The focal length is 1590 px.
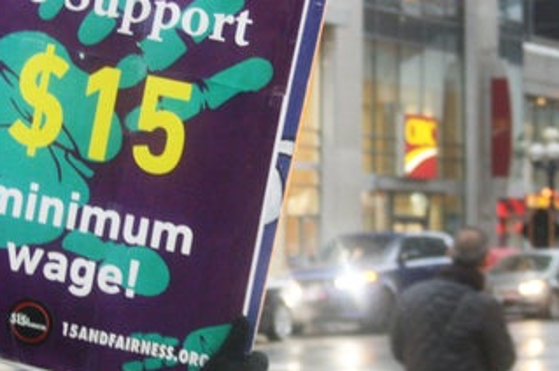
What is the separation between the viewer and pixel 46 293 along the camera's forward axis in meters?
3.04

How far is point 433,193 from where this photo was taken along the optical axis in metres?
52.7

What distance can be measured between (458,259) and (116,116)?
5.91 m

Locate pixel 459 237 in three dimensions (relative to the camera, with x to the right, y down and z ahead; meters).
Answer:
(0.99, 0.28, 8.84)

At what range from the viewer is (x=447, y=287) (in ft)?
28.7

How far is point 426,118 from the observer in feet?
171

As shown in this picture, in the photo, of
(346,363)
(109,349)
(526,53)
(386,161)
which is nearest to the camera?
(109,349)

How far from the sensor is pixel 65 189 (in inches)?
121

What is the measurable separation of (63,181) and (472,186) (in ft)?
170

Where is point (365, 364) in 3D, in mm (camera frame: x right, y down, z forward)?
(1228, 2575, 22937)

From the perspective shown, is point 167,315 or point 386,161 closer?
point 167,315

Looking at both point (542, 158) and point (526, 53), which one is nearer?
point (542, 158)

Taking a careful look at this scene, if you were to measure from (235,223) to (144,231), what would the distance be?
0.58 ft

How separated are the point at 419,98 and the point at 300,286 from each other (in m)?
23.7

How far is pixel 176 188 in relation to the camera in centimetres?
307

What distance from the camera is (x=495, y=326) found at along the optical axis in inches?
338

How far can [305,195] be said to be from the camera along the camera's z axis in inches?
1846

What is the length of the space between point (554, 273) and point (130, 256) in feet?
110

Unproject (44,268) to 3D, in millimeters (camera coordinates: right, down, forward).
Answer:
(-452, 160, 3048)

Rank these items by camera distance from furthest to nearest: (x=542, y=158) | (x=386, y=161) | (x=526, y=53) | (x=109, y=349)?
(x=526, y=53), (x=386, y=161), (x=542, y=158), (x=109, y=349)

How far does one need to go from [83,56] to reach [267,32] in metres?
0.36

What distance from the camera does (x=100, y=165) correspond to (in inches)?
120
